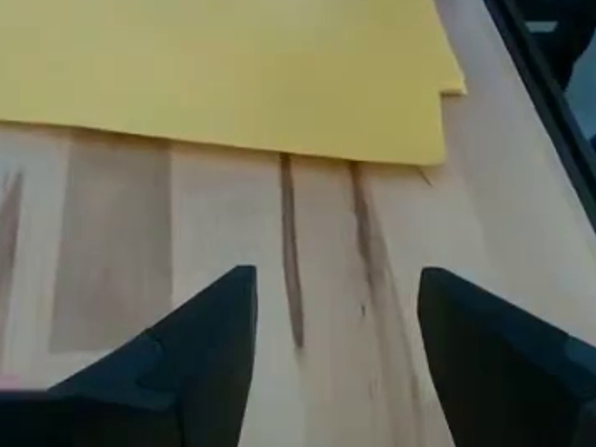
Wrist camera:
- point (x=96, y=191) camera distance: 22.2 centimetres.
